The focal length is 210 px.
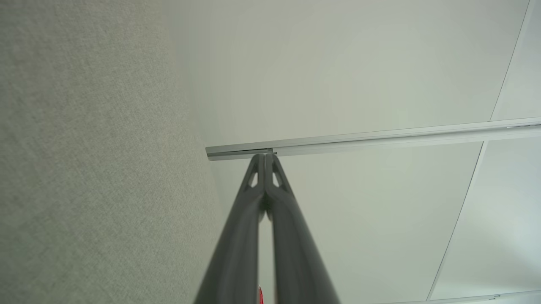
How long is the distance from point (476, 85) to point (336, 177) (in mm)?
528

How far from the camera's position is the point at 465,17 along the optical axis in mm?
548

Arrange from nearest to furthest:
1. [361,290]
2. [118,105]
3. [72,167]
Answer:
[72,167], [118,105], [361,290]

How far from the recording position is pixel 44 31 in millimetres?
140

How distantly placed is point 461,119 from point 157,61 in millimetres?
886

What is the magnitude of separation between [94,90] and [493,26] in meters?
0.923

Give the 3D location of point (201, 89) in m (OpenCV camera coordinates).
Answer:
(-0.221, -0.181, 0.668)

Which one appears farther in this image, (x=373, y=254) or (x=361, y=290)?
(x=361, y=290)

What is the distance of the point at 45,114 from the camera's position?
13.7 centimetres

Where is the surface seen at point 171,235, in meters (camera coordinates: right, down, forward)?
(-0.126, 0.117, 0.264)

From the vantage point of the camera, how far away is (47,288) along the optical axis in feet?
0.416

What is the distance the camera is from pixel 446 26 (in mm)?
562

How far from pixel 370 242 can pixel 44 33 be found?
1091mm

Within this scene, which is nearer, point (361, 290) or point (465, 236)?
point (465, 236)

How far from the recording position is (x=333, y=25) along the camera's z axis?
1.897 feet

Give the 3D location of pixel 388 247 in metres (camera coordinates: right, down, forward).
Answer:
(0.524, 0.452, 0.898)

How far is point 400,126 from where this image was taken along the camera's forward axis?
2.267ft

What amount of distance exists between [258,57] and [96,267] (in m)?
0.597

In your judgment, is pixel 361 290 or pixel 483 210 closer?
pixel 483 210

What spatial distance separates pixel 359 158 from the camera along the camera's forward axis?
0.750m

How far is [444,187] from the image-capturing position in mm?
757

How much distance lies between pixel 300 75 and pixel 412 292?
1.234 m

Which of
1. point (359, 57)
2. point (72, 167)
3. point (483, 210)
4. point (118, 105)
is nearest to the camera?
point (72, 167)
